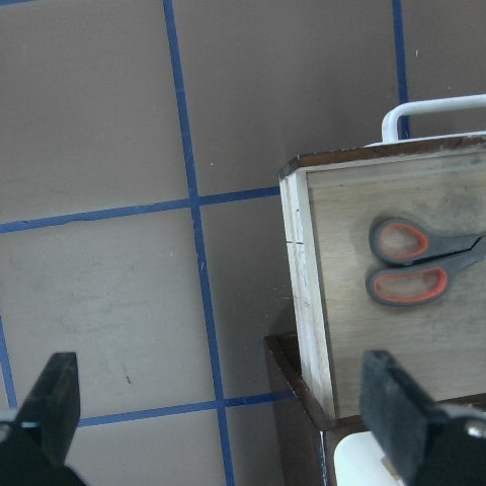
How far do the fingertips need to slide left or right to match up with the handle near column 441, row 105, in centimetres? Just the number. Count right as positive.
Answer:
+18.8
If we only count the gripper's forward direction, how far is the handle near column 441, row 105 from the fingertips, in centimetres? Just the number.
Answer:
24.7
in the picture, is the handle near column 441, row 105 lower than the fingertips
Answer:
no
